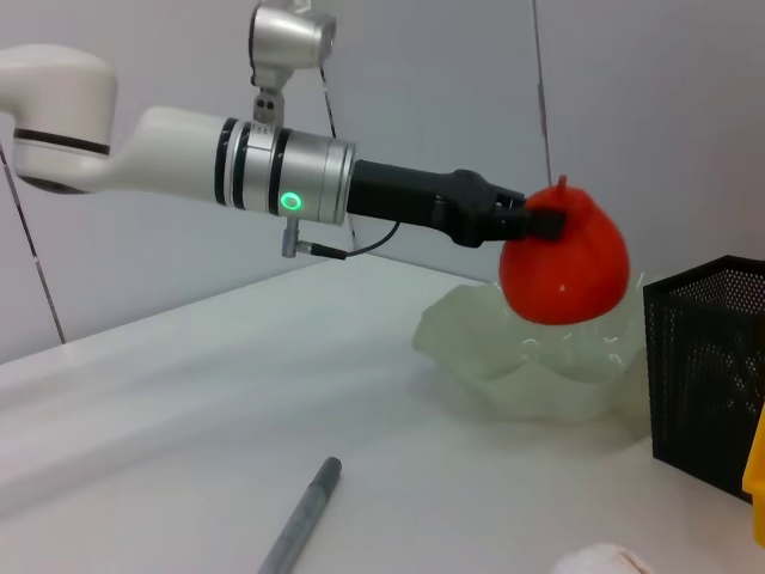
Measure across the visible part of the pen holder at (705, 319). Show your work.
Physical size ≈ 12.5 cm
Opposite edges: (704, 264), (704, 481)
Apparent size = 481 − 264 = 217 px
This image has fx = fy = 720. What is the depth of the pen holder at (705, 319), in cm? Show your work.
Distance = focal length × physical size ÷ apparent size = 720 × 12.5 ÷ 217 = 41.5 cm
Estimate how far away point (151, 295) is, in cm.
92.3
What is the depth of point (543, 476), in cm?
44.4
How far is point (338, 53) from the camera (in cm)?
93.7
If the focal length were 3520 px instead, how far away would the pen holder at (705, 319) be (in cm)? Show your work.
Distance = focal length × physical size ÷ apparent size = 3520 × 12.5 ÷ 217 = 202.8 cm
